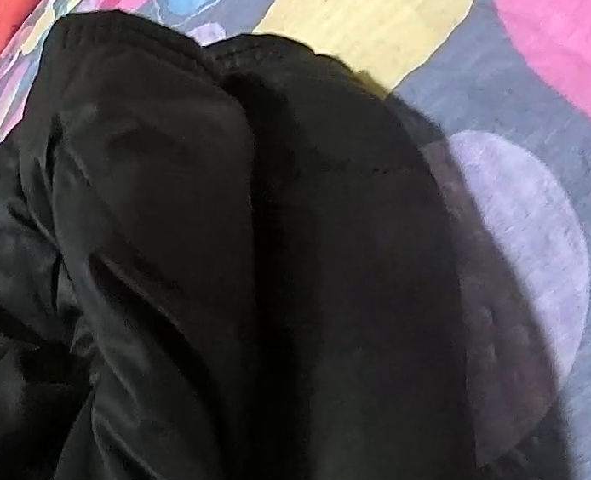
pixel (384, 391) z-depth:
0.076 metres
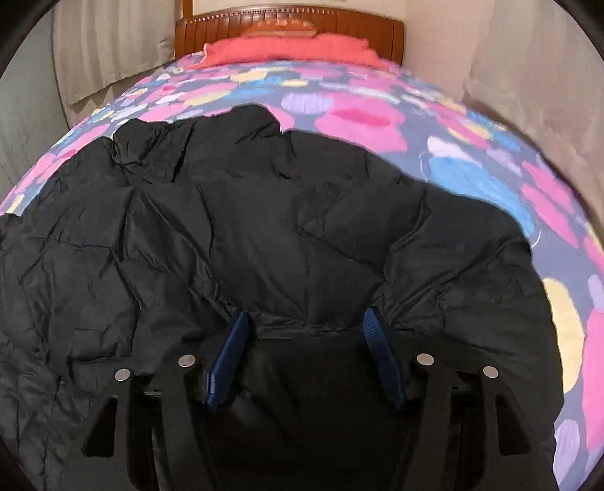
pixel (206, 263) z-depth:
0.113 metres
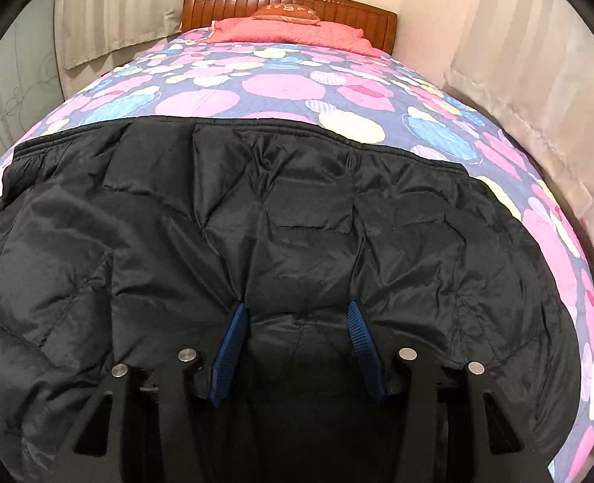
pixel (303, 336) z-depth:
0.109 metres
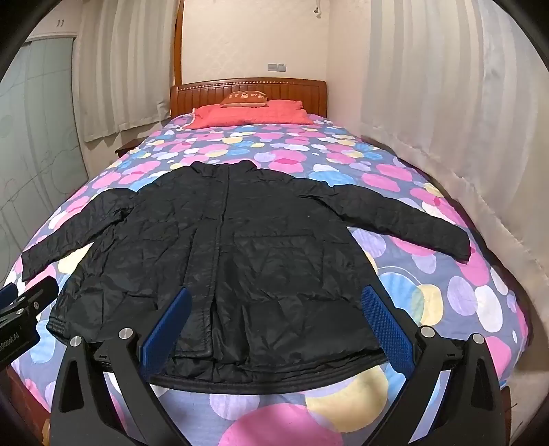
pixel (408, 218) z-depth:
0.430 metres
